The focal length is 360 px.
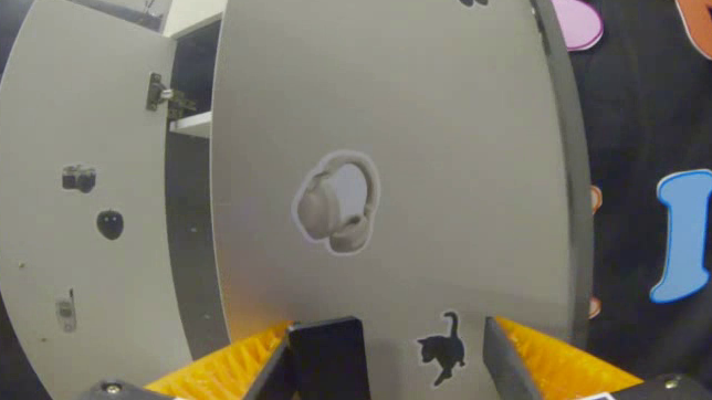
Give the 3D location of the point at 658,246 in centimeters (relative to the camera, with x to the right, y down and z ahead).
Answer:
(54.9, 11.2, 47.1)

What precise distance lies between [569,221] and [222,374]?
9.82 inches

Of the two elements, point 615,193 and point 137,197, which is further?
point 615,193

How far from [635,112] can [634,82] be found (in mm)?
67

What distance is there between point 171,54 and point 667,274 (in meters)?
0.95

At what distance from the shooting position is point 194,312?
1.558ft

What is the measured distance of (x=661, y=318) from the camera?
46.6 centimetres

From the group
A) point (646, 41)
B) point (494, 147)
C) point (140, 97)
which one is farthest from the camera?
point (646, 41)

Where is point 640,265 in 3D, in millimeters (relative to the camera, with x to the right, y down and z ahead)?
(516, 151, 487)

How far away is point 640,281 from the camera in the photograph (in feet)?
1.60

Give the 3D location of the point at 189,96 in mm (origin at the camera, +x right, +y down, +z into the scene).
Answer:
(-260, -174, 482)

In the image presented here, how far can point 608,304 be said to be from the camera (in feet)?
1.68

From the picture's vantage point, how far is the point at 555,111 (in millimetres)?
234

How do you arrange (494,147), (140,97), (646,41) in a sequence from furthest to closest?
(646,41) > (140,97) > (494,147)

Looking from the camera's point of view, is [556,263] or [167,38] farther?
[167,38]

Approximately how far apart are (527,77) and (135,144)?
446 millimetres

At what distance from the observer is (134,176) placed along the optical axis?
0.39 metres

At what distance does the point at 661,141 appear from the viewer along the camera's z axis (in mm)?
459

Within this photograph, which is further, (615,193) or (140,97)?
(615,193)

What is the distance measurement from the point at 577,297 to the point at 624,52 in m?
0.58

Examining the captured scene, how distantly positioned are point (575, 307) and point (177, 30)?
24.19 inches

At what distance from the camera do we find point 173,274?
447 millimetres

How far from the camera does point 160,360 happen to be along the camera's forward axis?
1.273 ft
